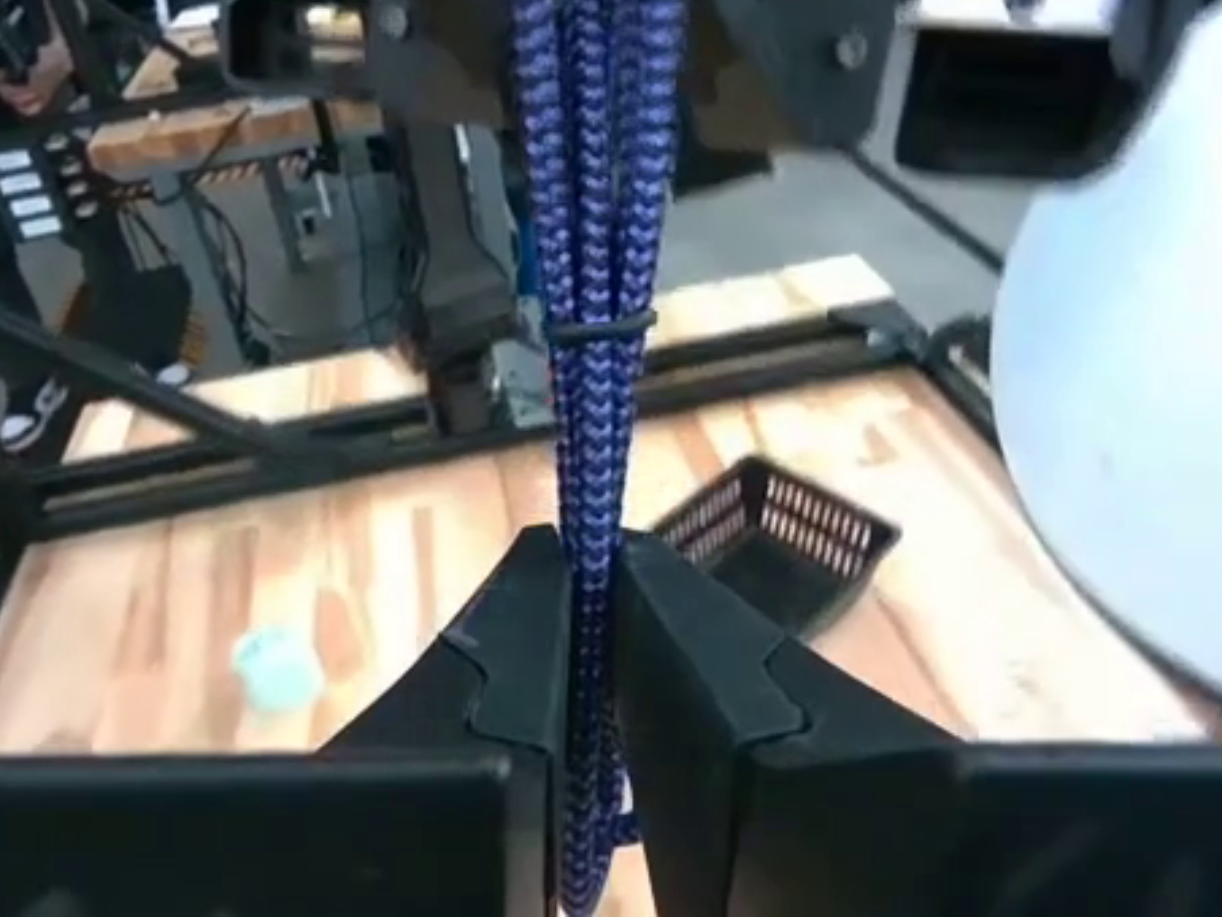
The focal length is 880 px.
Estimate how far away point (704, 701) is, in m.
0.07
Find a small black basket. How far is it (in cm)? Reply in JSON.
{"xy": [785, 539], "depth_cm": 57.8}
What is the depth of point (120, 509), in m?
0.68
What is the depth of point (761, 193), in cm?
295.8
